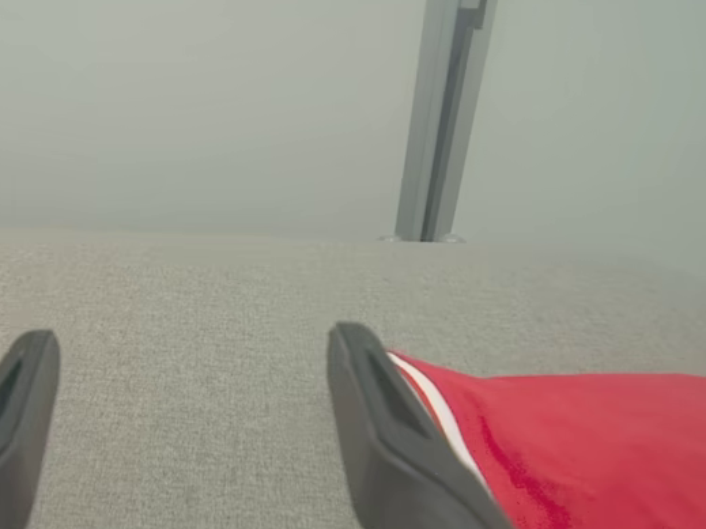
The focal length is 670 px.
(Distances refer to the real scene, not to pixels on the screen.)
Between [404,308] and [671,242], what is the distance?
0.583 meters

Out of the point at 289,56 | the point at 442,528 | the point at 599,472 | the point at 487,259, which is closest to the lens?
the point at 442,528

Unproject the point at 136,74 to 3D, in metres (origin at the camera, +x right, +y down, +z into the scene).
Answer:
(-0.236, -0.212, 0.716)

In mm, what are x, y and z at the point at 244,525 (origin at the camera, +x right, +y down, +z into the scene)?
(-39, 96, 241)

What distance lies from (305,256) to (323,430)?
7.25 inches

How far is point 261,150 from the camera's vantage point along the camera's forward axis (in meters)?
0.774

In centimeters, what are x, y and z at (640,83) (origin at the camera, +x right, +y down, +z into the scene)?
(28.8, -18.7, 79.2)

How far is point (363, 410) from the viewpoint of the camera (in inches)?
3.53

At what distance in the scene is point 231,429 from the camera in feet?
0.928

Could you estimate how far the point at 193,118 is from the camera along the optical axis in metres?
0.747

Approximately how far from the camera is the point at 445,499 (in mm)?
78

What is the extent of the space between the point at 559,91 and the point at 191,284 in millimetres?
532

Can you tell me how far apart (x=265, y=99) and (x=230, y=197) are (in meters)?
0.123

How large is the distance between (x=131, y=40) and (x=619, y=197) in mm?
574

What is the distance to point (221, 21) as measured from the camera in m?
0.704

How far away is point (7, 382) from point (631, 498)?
0.219 metres

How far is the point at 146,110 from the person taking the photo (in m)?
0.735

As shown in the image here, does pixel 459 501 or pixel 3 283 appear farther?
pixel 3 283

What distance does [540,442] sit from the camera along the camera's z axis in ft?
0.843

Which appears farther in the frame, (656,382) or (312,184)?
(312,184)

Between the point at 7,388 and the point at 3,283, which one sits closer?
the point at 7,388

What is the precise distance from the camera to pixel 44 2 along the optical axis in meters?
0.669

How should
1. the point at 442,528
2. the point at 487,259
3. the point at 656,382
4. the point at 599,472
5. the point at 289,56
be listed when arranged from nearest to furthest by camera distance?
the point at 442,528
the point at 599,472
the point at 656,382
the point at 487,259
the point at 289,56
